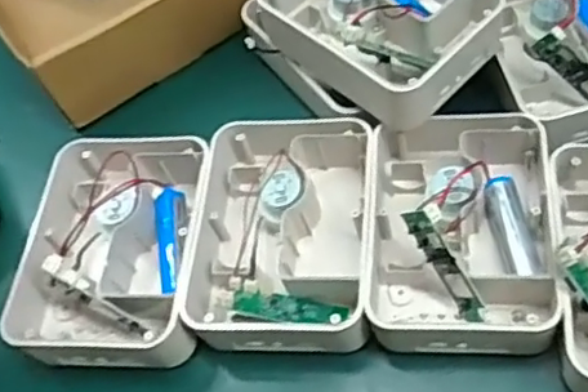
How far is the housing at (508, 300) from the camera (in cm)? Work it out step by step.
Edges: (463, 114), (463, 353)
Actual size: about 13.3 cm
Apparent size = 353 - 114 = 239 px
Focal length: about 750 px
Distance = focal length * actual size / apparent size = 750 * 13.3 / 239 = 41.7 cm
